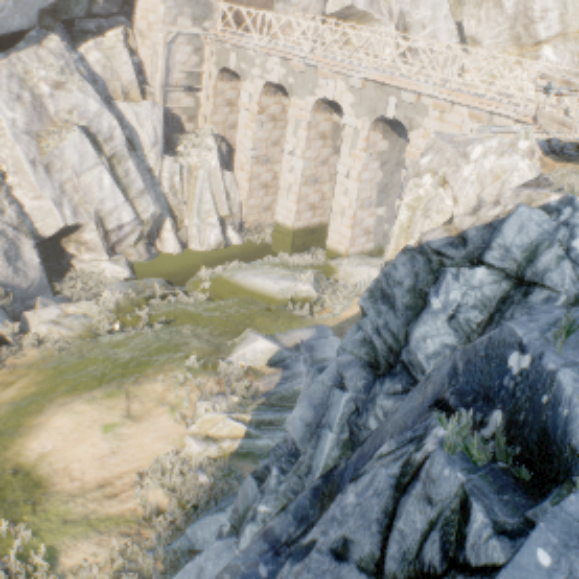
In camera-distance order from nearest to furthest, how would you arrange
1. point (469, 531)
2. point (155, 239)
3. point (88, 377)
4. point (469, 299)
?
point (469, 531), point (469, 299), point (88, 377), point (155, 239)

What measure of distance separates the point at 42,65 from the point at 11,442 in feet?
45.6

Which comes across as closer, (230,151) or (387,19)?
(230,151)

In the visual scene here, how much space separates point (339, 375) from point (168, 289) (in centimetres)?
1533

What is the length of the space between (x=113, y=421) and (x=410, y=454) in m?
12.0

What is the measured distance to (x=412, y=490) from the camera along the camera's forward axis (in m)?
4.55

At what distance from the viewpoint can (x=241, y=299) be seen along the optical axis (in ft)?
70.2

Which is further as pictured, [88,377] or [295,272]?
[295,272]

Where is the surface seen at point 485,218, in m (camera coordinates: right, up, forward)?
(2.83, 1.04, 9.28)

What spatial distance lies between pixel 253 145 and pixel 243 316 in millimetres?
9954

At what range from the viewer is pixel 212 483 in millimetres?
14512

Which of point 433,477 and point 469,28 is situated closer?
point 433,477

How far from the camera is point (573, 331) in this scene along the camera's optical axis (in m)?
5.18

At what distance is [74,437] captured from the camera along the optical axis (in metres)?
15.8

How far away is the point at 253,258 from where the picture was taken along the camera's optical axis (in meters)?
27.5

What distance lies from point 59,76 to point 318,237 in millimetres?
11678

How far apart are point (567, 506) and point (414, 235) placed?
24.3 ft

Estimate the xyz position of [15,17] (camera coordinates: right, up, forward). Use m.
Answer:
(-9.20, 9.30, 22.73)

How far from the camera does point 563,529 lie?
3285 mm

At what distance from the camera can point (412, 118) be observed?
21551 mm

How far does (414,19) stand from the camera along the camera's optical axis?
1341 inches

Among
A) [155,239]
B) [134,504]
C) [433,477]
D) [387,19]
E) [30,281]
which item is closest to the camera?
[433,477]

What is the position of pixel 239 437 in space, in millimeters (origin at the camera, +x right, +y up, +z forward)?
(-1016, -3143, 15521)
